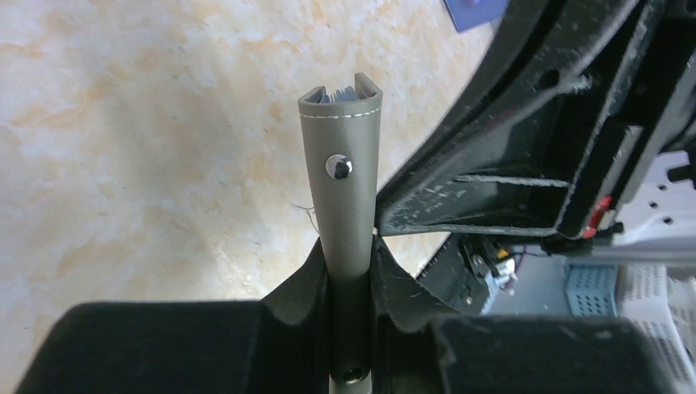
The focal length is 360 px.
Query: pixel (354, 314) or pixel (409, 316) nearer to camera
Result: Pixel (409, 316) sits closer.
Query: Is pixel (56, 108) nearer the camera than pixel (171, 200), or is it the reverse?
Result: Pixel (56, 108).
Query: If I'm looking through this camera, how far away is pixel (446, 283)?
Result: Estimated at 41.3 centimetres.
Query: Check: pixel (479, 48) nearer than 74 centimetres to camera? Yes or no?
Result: yes
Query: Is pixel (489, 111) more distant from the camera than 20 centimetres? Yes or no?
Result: no
